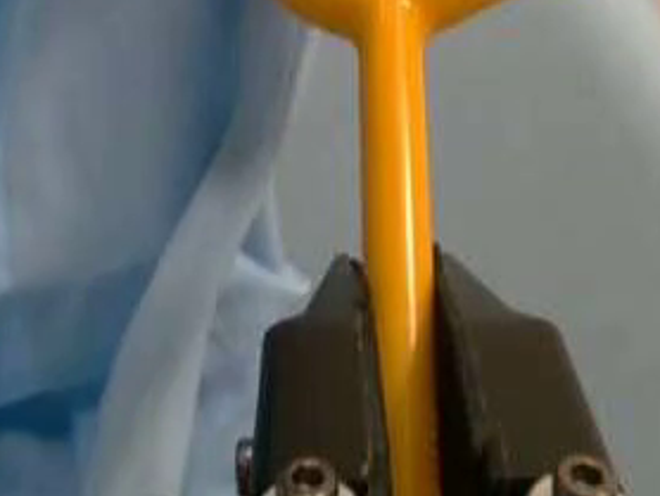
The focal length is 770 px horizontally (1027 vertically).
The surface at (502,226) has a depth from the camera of 488 mm.
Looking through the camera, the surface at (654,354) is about 465 mm away.
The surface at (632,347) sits 468 mm from the camera.
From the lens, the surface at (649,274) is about 466 mm away.
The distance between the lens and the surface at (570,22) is 482 mm.
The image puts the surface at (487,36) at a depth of 489 mm.
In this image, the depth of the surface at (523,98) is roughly 484 mm.
